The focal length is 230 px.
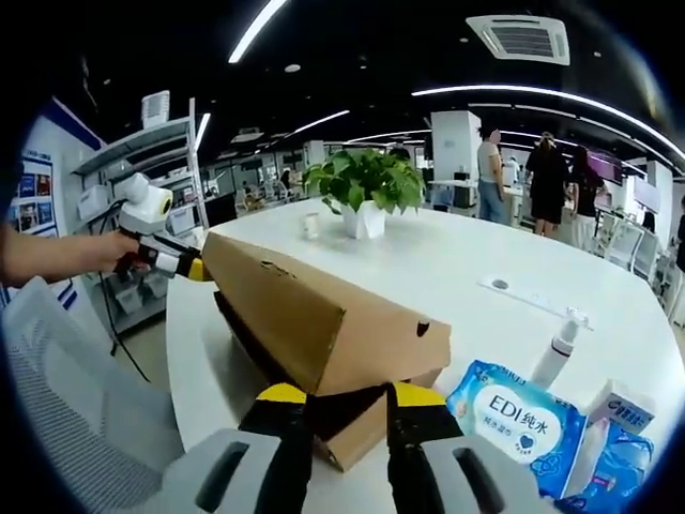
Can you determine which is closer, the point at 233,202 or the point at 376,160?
the point at 376,160

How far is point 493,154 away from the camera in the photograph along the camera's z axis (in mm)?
1875

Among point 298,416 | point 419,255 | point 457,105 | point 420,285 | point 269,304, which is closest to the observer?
point 298,416

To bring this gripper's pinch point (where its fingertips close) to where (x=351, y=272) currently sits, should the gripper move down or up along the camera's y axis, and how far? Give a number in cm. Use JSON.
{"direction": "up", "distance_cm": 6.4}

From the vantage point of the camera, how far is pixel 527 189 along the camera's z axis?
1.99 meters

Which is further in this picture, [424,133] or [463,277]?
[424,133]

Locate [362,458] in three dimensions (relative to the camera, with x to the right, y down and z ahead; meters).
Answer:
(0.011, 0.176, 0.166)

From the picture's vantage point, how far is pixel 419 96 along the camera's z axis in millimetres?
3524

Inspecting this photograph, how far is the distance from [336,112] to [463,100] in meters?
3.05

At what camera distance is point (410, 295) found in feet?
1.39

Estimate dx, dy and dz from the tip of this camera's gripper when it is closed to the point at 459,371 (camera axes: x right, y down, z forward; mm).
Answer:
(129, 67, 123)

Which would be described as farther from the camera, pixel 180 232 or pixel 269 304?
pixel 180 232

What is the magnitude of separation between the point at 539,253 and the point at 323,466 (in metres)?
0.80

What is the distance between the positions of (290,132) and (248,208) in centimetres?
254.0

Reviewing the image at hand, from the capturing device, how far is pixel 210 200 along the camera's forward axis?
220.4cm

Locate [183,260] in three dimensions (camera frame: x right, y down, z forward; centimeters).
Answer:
(-21.0, -2.0, 22.9)

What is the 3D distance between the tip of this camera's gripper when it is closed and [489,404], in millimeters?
150

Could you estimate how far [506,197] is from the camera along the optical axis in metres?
2.37

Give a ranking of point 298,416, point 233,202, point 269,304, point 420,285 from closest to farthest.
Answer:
1. point 298,416
2. point 269,304
3. point 420,285
4. point 233,202

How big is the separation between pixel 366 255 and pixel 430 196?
4.17 m

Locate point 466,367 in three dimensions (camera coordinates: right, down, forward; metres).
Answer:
(0.151, 0.120, 0.252)

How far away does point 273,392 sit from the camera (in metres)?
0.09

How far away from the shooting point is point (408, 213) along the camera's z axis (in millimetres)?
1055

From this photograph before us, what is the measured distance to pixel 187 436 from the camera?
0.554ft

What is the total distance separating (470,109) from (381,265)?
5.97 meters

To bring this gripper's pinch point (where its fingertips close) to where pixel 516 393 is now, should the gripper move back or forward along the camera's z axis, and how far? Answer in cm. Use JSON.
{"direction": "forward", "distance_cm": 3.8}

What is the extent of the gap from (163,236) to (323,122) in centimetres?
631.8
